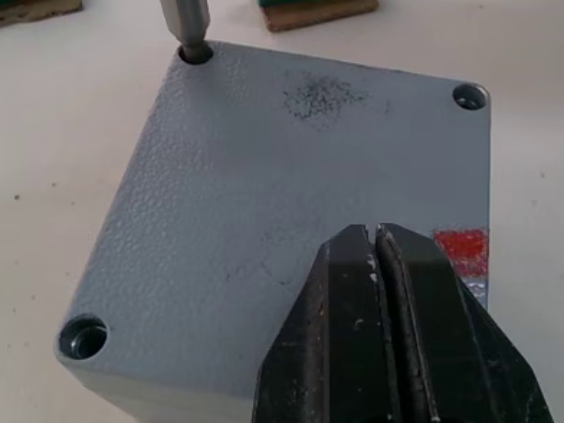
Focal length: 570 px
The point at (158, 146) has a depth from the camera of 11 cm.
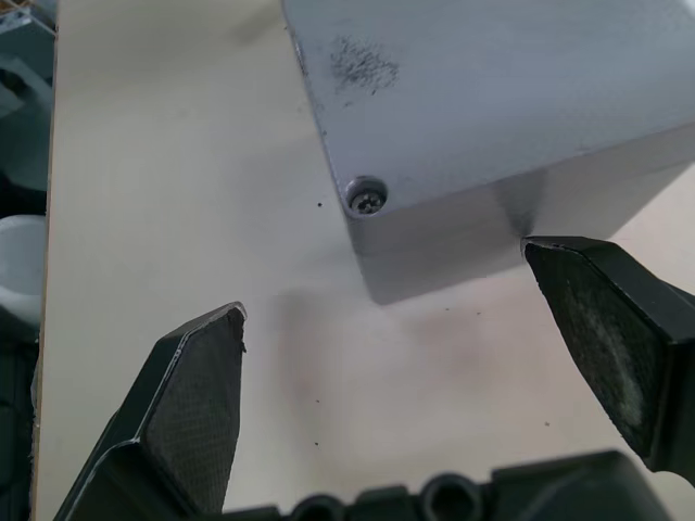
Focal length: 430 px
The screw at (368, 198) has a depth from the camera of 7 cm.
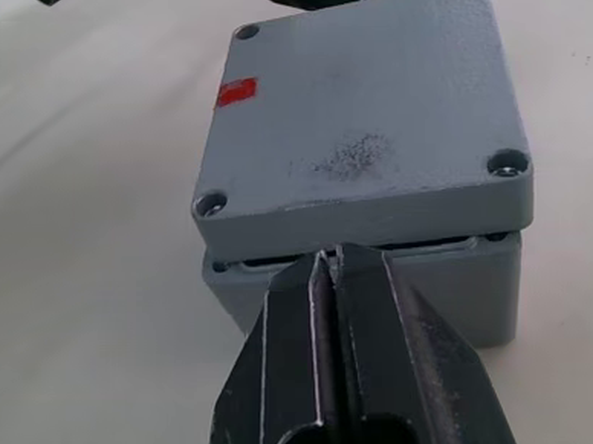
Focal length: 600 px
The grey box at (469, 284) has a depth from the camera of 12 cm.
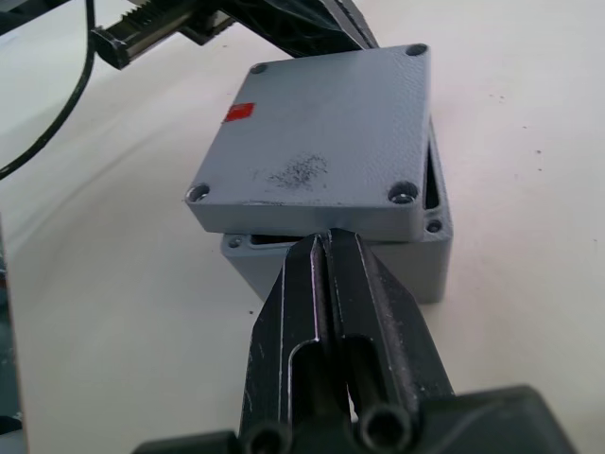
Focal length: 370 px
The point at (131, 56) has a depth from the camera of 11 cm.
